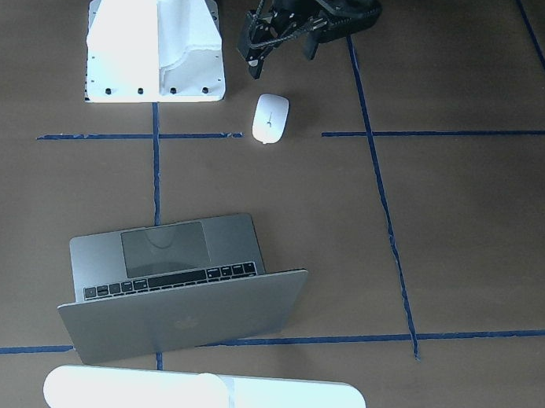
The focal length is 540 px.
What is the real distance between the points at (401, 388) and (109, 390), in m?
0.530
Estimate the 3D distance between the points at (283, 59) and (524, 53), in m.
0.512
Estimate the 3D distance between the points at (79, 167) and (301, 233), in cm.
40.8
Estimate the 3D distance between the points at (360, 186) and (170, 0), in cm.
45.6
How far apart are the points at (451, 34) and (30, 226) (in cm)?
94.6
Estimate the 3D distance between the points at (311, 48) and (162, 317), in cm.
43.6
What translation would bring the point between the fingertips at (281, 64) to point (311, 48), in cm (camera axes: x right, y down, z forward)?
4.2, -2.0, -0.5
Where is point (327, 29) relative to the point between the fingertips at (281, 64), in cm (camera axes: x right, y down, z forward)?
2.4, 3.2, -17.6
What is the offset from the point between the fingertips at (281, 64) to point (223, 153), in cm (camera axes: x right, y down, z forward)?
-7.1, 7.9, 21.3
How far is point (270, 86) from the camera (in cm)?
105.8
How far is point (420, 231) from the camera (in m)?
0.942
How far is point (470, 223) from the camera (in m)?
0.953
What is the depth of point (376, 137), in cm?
101.8
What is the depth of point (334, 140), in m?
1.015
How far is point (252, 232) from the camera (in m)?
0.916
